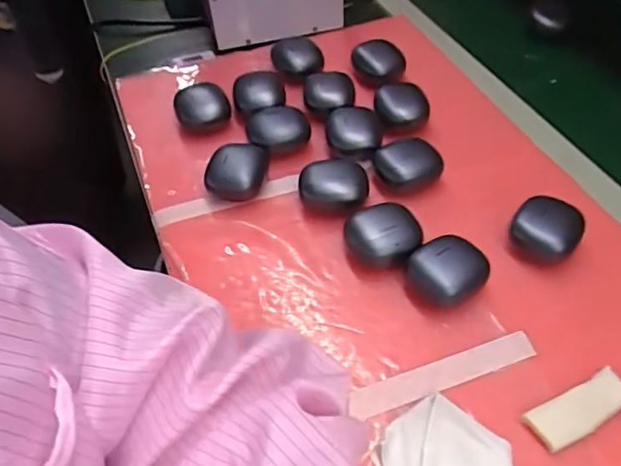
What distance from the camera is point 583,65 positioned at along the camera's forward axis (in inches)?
52.40

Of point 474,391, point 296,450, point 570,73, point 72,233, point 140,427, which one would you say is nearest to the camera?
point 296,450

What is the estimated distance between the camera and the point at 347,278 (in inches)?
15.56

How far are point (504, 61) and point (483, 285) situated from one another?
4.032 ft

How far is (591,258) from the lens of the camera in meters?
0.38

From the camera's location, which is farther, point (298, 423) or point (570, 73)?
point (570, 73)

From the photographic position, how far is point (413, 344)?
0.36 m

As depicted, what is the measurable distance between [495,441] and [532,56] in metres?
1.20

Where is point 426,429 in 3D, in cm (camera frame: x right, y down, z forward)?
(7.0, 11.9, 31.6)

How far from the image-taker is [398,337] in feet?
1.18

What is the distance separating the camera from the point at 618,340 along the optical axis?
34.9 cm

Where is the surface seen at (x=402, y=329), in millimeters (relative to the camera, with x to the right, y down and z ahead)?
(64, 67, 364)

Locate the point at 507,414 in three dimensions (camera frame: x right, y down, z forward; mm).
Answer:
(123, 113, 323)

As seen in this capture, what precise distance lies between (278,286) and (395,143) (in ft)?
0.57

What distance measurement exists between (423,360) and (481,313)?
55 millimetres

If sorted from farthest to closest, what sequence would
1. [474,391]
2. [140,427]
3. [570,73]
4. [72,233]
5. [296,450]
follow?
[570,73] → [474,391] → [72,233] → [140,427] → [296,450]

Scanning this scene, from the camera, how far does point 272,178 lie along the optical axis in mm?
478

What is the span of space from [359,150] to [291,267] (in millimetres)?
131

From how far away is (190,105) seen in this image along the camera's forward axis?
1.657 feet

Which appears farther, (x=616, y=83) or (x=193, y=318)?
(x=616, y=83)

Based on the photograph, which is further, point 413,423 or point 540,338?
point 540,338

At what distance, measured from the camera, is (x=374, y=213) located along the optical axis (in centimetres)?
40.1
